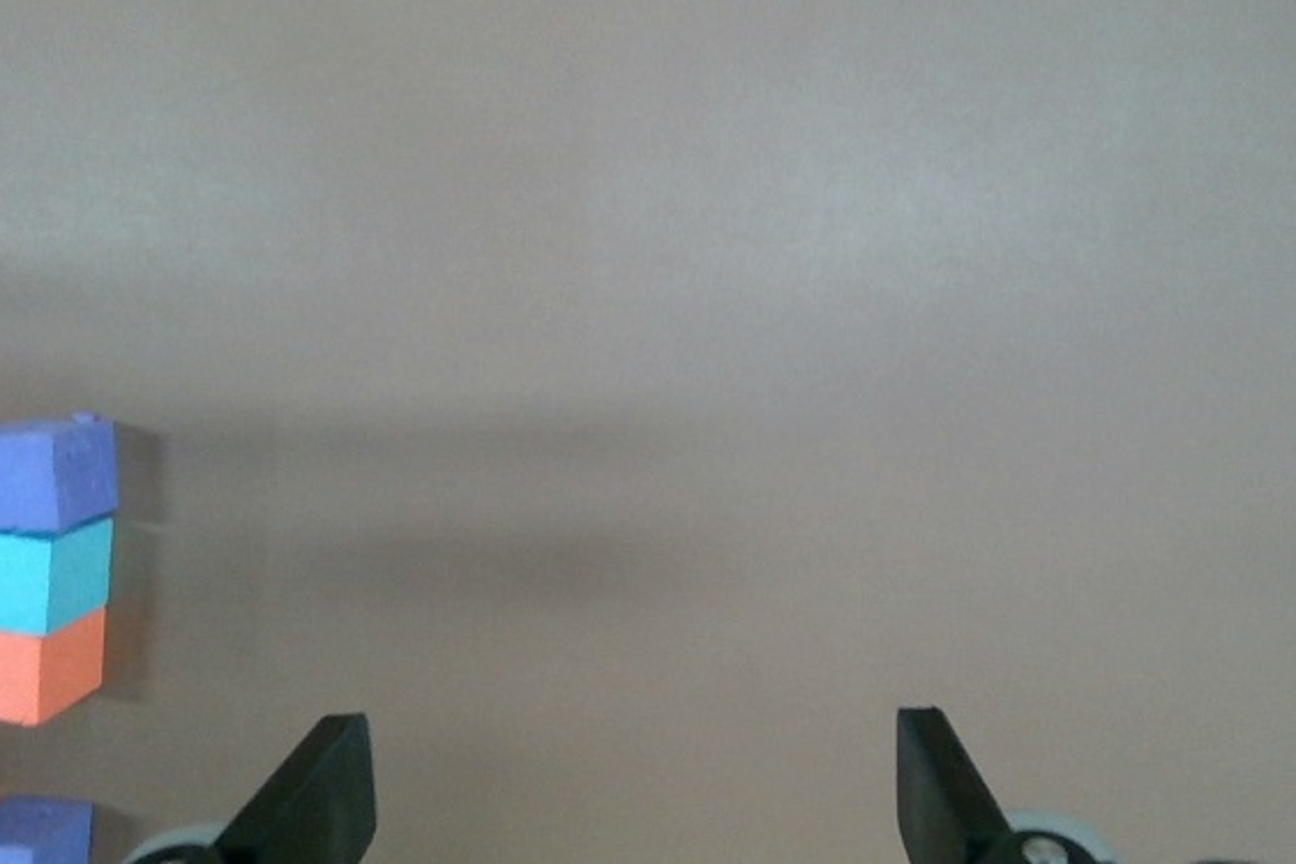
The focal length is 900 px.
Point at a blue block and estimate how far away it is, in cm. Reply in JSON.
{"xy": [35, 475], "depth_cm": 53.0}
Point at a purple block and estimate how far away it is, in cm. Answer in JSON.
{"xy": [26, 844], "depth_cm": 57.2}
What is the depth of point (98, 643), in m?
0.598
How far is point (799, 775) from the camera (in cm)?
60.7
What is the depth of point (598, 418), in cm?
58.1
